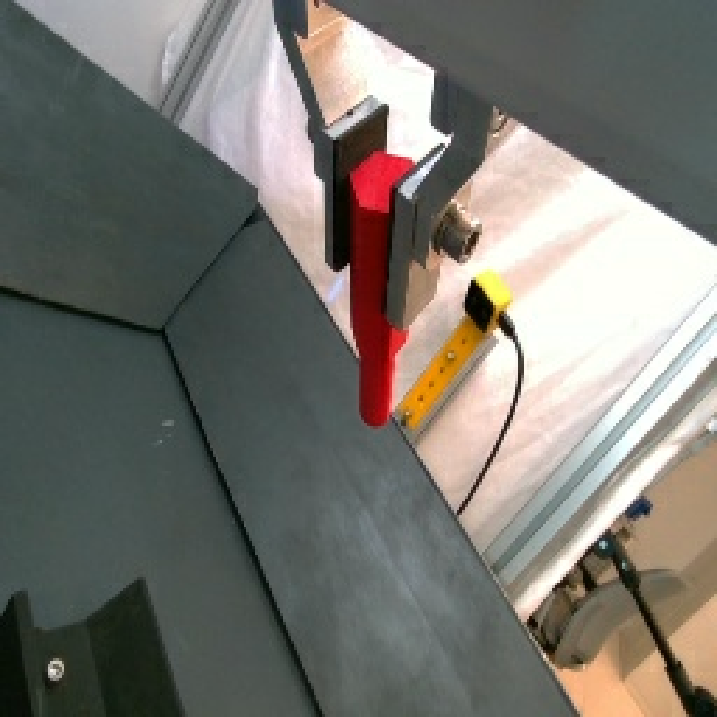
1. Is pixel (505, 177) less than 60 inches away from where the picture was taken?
yes
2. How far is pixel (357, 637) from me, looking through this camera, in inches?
16.7 inches
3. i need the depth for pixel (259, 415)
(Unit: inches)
20.7 inches
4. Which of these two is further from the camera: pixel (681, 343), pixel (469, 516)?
pixel (469, 516)
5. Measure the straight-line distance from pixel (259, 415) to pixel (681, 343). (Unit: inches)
18.6 inches
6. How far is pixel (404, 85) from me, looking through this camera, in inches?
28.2 inches
